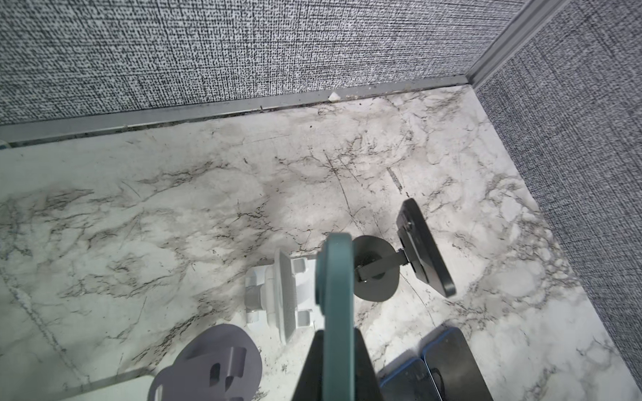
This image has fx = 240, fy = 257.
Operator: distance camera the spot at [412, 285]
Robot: 331 mm.
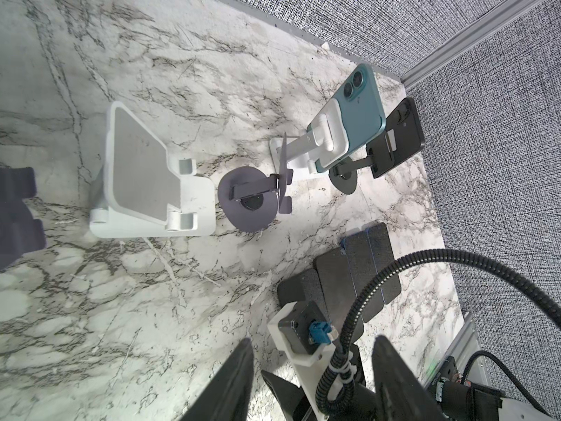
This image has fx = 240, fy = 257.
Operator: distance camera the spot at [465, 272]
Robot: 661 mm.
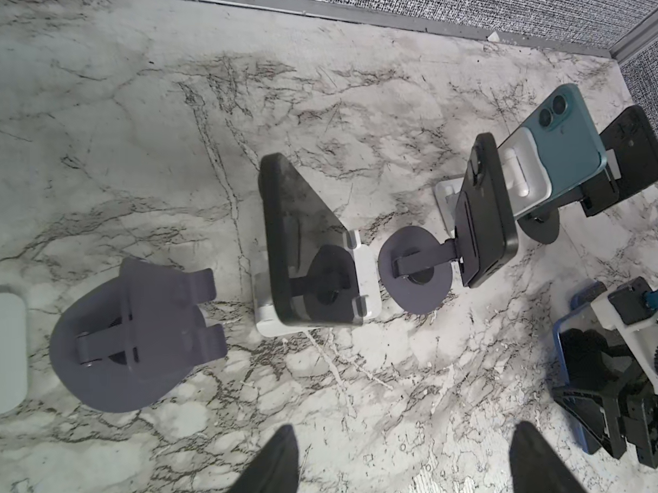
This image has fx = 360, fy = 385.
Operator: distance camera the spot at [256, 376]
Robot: 300 mm.
